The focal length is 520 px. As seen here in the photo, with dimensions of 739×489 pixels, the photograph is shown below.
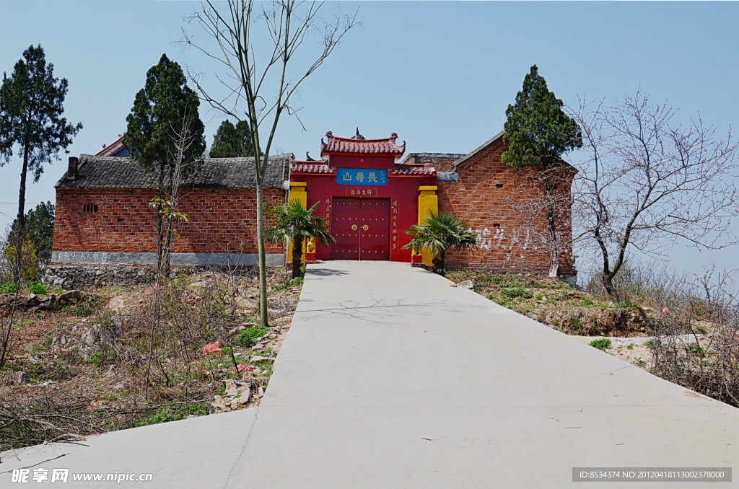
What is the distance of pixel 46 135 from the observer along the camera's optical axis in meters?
20.1

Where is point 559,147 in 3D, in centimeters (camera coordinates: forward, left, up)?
(1476, -542, 276)

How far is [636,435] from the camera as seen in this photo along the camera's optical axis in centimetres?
397

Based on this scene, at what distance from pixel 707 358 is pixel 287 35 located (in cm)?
797

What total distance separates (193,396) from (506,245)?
1209 cm

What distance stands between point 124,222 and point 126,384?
10.6 meters

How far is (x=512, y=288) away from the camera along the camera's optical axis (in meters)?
13.3

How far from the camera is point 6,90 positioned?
19297mm

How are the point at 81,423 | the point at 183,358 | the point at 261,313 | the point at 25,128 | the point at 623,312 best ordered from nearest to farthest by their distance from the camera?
the point at 81,423, the point at 183,358, the point at 261,313, the point at 623,312, the point at 25,128

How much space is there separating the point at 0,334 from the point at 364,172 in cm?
981

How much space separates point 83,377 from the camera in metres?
7.31

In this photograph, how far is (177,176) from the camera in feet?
21.0

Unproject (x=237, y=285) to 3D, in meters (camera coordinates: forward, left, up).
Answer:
(10.77, 2.74, -0.86)

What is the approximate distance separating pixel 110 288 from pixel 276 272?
467 centimetres

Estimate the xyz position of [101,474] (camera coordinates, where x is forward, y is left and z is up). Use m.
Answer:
(3.36, 1.74, -1.49)

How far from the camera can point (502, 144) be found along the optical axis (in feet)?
51.4

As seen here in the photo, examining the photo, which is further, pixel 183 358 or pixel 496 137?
pixel 496 137

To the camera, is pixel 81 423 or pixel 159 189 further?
pixel 159 189

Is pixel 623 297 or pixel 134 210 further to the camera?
pixel 134 210

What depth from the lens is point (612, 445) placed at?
3775 millimetres

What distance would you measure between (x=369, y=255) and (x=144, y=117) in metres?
8.09

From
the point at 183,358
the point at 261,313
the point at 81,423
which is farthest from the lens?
the point at 261,313

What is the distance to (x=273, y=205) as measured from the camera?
1589 cm
